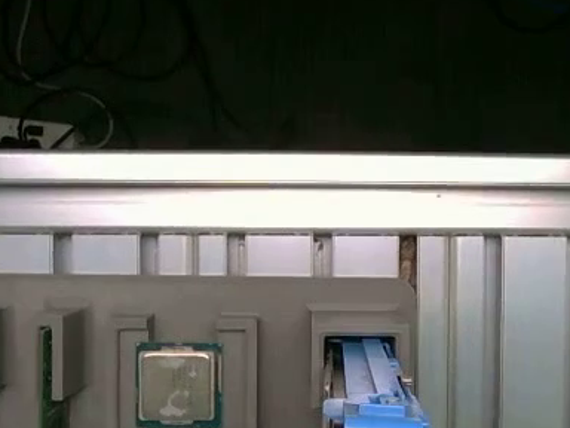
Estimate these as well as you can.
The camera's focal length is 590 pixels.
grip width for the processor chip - 34 mm.
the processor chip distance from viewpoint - 251 mm.
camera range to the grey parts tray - 263 mm.
